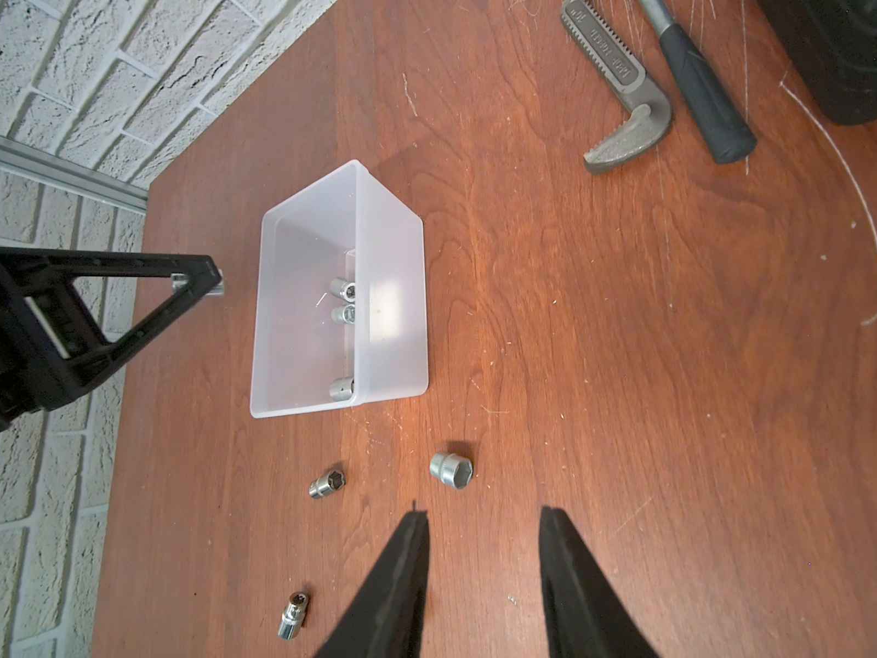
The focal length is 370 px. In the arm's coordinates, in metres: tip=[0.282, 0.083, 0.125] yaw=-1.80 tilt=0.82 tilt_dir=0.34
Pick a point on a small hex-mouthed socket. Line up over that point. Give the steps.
Small hex-mouthed socket: pixel (294, 613)
Going straight down, the gripper lands at: (602, 467)
Error right in the picture: about -0.244 m
Error up in the picture: about -0.121 m
Picture right, in the arm's axes = (cos(yaw), sin(yaw)) = (cos(-1.80), sin(-1.80)) = (-0.227, -0.974)
Picture up, in the arm's axes = (-sin(yaw), cos(yaw)) = (0.974, -0.227)
Move = error right * picture right + error up * picture up = -0.244 * (-0.227, -0.974) + (-0.121) * (0.974, -0.227) = (-0.062, 0.265) m
Target = tip + move = (0.282, 0.083) + (-0.062, 0.265) = (0.220, 0.348) m
Distance to move = sqrt((-0.062)^2 + 0.265^2) = 0.272 m
Lined up before the move (within 0.02 m)? 0.272 >= 0.02, so no
